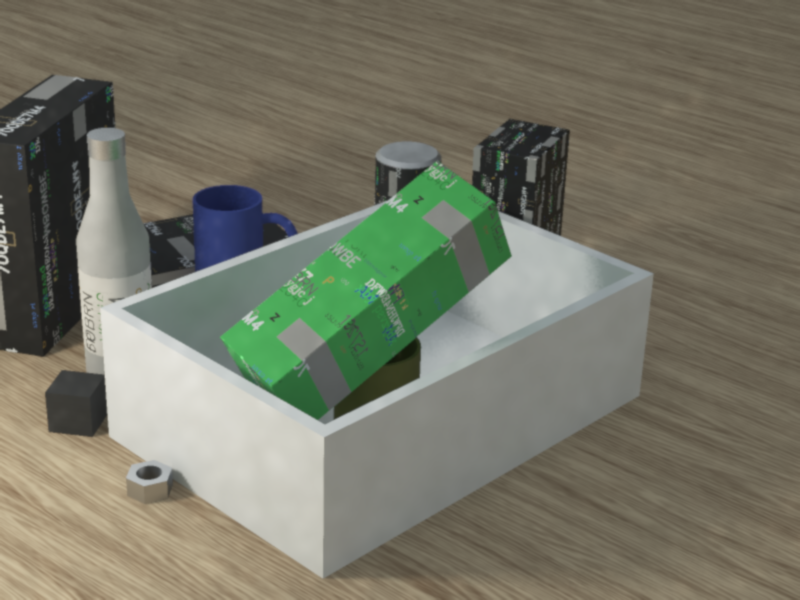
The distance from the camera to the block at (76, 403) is 1.23 metres.
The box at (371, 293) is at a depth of 1.12 metres.
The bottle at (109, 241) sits 1.23 metres from the camera.
